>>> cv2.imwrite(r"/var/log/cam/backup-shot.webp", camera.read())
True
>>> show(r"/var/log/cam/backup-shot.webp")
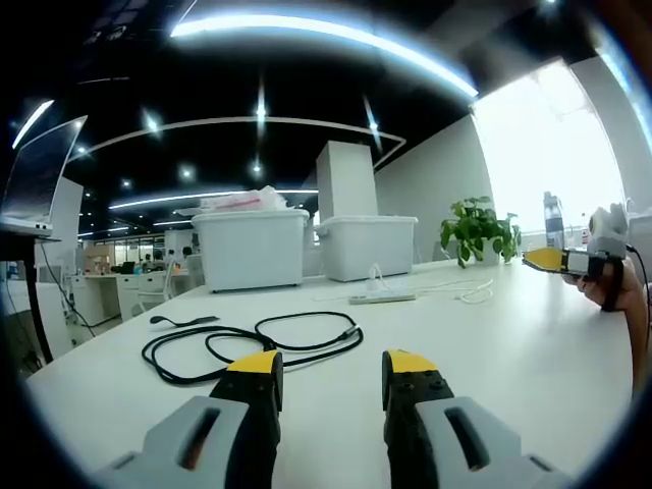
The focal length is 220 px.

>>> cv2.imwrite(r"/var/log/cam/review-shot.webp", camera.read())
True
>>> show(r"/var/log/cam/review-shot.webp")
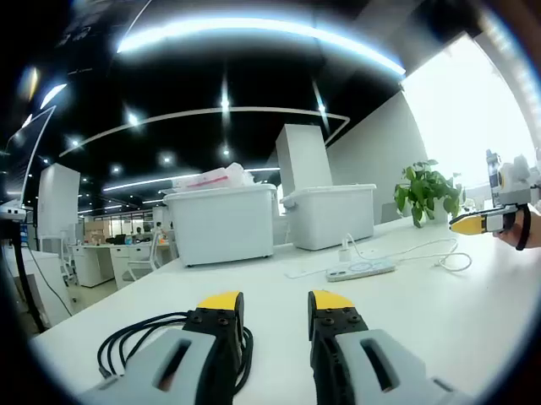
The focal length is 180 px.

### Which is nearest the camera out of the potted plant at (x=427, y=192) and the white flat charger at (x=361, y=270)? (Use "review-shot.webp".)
Closer: the white flat charger

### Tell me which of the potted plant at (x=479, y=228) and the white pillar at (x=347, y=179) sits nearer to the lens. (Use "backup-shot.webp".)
The potted plant.

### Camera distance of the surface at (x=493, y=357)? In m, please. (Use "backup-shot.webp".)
Estimated at 0.142 m.

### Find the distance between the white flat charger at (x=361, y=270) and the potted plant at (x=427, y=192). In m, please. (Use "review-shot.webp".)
I get 0.627 m.

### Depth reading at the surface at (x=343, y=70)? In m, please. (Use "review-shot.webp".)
Roughly 1.911 m from the viewpoint.

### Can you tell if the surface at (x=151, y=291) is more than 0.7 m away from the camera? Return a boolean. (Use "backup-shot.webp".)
true

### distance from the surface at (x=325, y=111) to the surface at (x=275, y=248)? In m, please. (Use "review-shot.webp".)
Approximately 2.851 m.

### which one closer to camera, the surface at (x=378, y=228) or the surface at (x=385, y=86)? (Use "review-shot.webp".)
The surface at (x=378, y=228) is the nearer one.

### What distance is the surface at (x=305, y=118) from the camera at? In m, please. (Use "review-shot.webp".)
About 3.273 m.

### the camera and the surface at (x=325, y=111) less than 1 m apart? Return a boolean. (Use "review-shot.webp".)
false

